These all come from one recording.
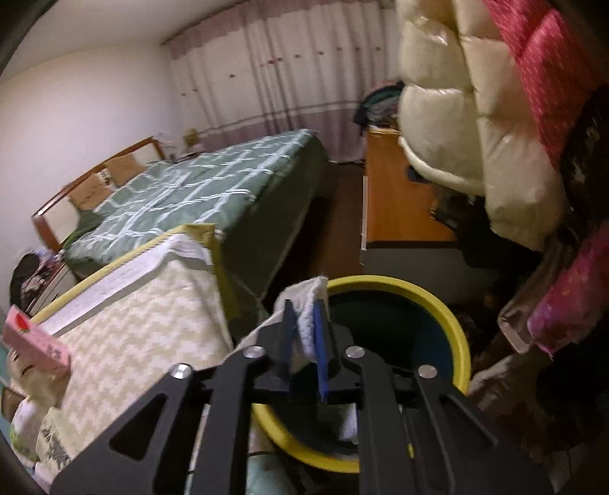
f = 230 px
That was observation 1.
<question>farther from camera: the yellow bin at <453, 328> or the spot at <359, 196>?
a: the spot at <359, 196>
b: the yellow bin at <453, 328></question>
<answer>a</answer>
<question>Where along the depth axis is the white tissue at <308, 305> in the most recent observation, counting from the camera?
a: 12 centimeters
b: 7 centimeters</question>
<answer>a</answer>
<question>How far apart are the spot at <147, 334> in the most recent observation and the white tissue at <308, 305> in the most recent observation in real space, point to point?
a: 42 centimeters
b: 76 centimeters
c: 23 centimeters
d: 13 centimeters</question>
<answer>c</answer>
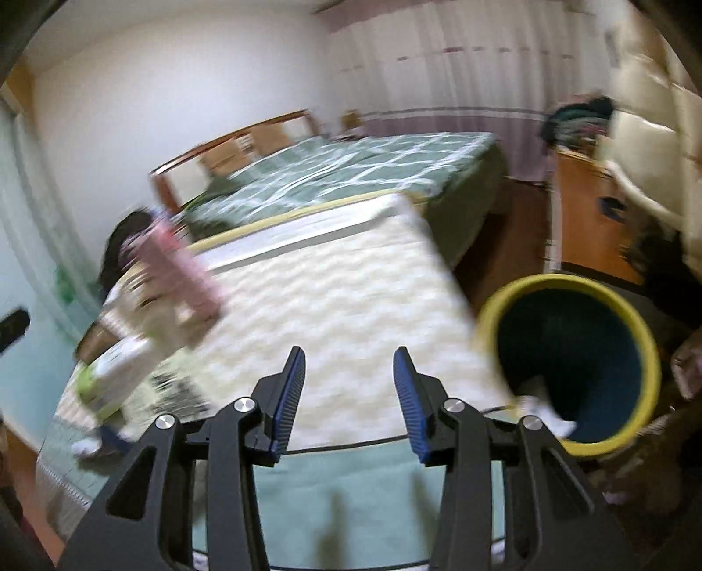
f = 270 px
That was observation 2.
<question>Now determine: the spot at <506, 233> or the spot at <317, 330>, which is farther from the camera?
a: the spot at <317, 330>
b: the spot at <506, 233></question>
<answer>b</answer>
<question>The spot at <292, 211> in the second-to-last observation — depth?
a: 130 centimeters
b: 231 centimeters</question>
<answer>a</answer>
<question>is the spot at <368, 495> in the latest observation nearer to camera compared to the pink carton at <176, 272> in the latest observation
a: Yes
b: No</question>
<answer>a</answer>
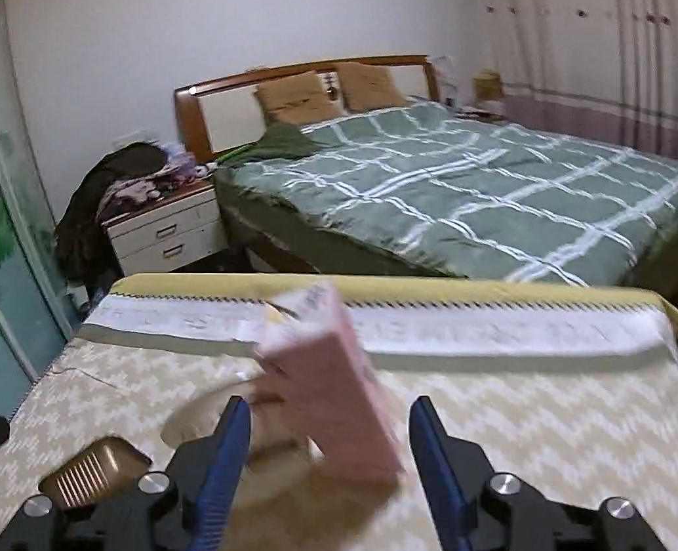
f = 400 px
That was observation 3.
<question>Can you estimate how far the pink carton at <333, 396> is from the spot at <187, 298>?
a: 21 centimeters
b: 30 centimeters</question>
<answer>b</answer>
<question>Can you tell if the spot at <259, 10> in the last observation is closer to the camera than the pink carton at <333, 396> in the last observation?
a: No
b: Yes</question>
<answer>a</answer>
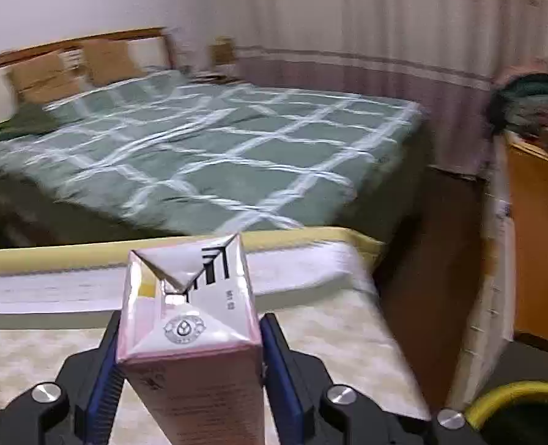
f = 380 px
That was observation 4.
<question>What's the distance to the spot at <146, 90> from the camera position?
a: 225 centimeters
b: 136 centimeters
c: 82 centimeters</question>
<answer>a</answer>
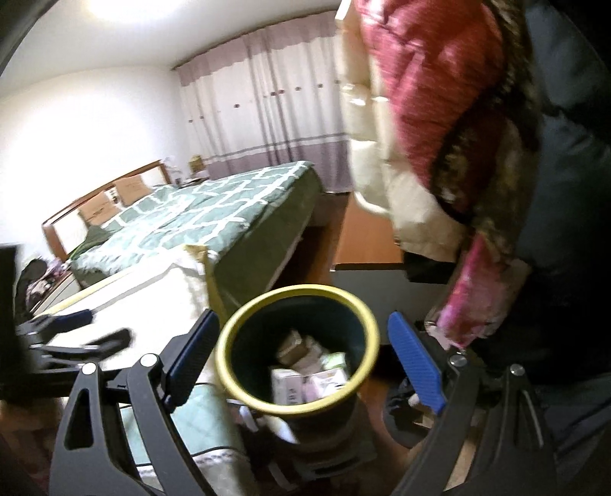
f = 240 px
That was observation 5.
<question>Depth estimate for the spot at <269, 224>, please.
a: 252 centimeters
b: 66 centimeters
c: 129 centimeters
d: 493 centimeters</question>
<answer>c</answer>
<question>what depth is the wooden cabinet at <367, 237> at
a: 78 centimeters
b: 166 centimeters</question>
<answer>a</answer>
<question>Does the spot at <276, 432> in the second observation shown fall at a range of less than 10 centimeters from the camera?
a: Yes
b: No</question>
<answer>a</answer>
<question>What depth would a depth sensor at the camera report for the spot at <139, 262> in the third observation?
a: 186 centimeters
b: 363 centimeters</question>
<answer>a</answer>
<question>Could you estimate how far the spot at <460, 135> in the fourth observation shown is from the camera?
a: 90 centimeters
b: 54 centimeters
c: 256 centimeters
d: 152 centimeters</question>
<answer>c</answer>
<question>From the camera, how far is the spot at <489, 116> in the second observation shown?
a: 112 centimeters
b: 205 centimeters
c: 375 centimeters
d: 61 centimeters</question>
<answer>b</answer>
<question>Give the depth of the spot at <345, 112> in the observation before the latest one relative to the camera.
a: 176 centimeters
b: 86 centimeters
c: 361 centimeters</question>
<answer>a</answer>
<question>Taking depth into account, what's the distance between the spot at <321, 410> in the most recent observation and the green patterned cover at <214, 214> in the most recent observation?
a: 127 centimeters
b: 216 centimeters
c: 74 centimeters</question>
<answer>a</answer>
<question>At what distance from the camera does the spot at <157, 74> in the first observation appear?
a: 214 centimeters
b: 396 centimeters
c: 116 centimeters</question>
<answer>a</answer>
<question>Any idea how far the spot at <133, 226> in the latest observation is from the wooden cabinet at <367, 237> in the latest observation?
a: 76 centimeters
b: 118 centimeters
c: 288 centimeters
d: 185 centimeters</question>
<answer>d</answer>
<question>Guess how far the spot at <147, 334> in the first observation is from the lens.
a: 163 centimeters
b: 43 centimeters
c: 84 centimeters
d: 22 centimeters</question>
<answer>d</answer>
